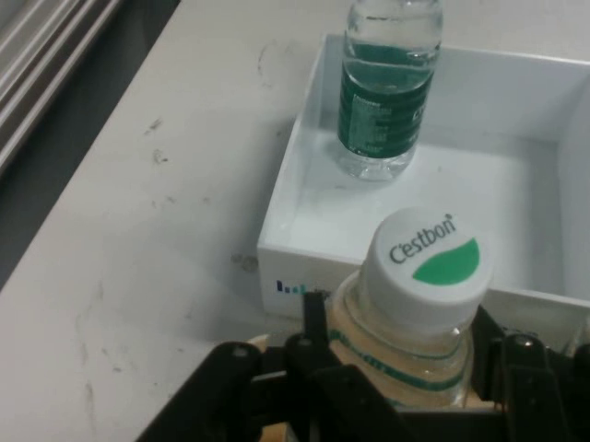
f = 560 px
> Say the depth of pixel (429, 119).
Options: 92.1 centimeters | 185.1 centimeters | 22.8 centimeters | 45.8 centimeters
45.8 centimeters
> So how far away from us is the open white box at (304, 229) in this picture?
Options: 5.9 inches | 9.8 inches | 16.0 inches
16.0 inches
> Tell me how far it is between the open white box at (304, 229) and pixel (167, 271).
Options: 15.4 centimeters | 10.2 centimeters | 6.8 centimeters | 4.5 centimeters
10.2 centimeters
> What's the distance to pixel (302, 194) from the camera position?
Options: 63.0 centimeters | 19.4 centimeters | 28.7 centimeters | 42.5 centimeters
42.5 centimeters
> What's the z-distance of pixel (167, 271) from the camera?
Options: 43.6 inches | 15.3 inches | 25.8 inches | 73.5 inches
15.3 inches
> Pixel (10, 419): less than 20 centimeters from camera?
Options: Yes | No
No
